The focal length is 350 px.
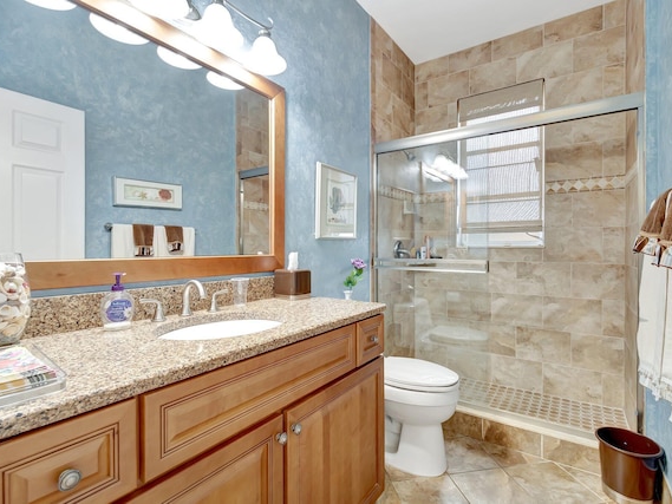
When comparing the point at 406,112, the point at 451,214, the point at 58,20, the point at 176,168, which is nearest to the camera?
the point at 58,20

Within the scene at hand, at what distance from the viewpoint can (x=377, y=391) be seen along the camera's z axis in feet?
4.74

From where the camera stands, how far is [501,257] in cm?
263

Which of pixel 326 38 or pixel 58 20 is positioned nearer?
pixel 58 20

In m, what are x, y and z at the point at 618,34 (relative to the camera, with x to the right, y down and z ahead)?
(1.86, -1.43, 2.26)

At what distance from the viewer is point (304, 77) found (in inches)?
73.9

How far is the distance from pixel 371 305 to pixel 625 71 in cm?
236

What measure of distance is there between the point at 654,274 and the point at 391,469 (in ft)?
5.09

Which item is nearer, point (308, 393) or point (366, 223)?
point (308, 393)

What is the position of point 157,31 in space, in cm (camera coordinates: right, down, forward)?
(-62, -77, 124)

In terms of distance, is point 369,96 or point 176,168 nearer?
point 176,168

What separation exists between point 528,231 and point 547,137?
64cm

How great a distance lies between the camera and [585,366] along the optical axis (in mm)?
2370

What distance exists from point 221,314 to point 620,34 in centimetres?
298

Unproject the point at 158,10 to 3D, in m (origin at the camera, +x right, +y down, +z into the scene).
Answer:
(-0.59, -0.81, 1.18)

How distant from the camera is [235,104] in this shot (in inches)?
60.6

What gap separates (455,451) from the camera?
2.05m

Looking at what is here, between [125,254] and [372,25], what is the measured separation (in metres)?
2.28

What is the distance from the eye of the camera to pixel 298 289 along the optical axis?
164 centimetres

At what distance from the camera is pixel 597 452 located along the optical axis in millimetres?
1802

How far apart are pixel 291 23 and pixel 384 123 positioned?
1.04 meters

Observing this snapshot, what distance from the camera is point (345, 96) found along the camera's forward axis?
2200 mm

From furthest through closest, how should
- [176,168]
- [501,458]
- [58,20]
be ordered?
[501,458] → [176,168] → [58,20]
